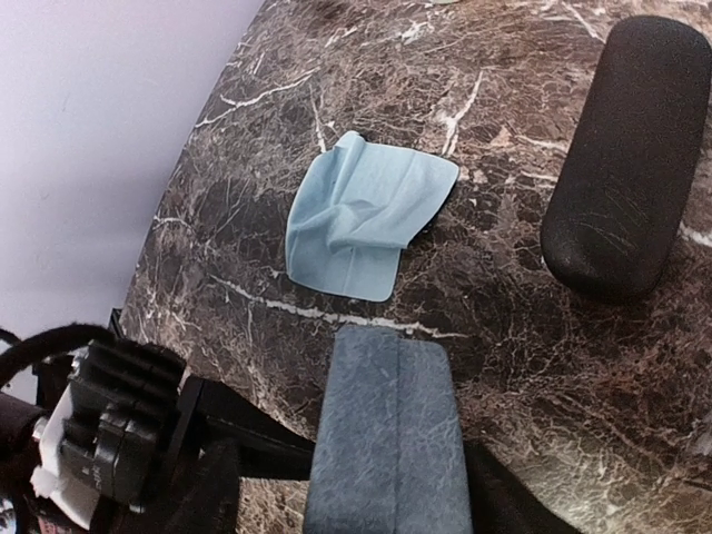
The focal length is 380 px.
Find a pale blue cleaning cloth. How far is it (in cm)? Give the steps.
Position in the image: (367, 195)
Edges: (323, 292), (396, 147)
Size in the image = sqrt((396 - 323)**2 + (292 - 147)**2) = 162 px
True size ~ 11.6 cm
Depth = focal length * true size / size in the image = 380 * 11.6 / 162 = 27.2 cm
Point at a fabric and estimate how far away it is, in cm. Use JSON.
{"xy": [389, 473], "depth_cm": 6.8}
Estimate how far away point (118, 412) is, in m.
0.066
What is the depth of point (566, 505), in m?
0.136
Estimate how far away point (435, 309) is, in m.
0.213
